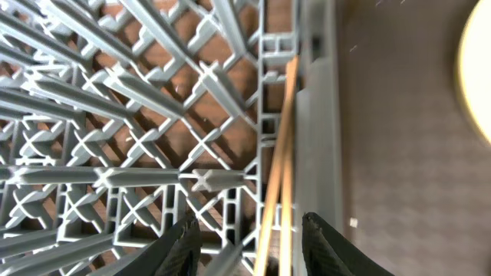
1. The wooden chopstick at (287,114): how far in front of the fingers, along the direction the hand points?
[A] 47 mm
[B] 95 mm
[C] 386 mm
[D] 192 mm
B
2. Does the wooden chopstick at (287,114) lie left or right of the jaws?
[A] left
[B] right
B
